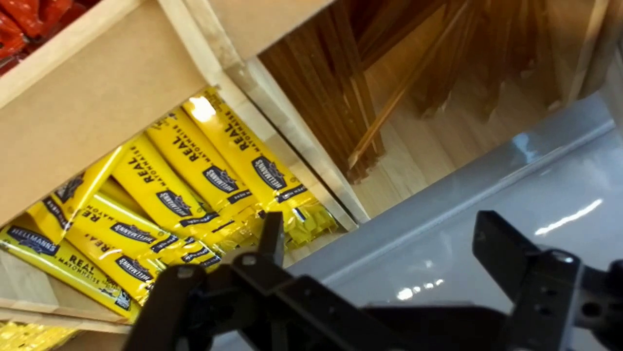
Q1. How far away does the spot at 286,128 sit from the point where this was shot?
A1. 15.8 centimeters

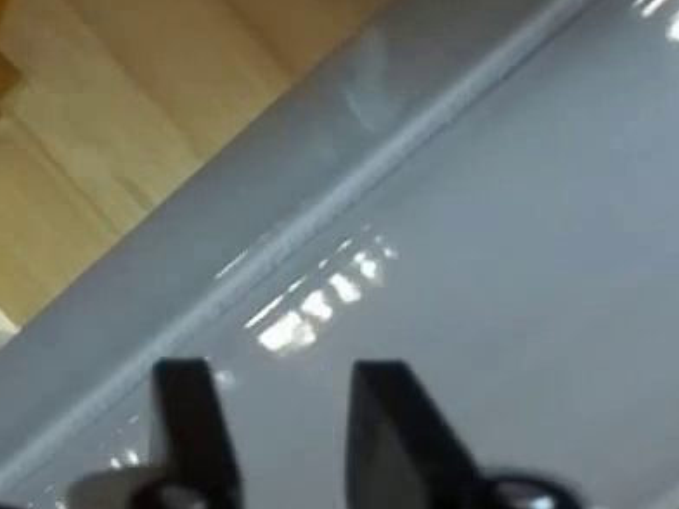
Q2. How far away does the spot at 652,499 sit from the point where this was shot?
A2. 30.9 centimeters

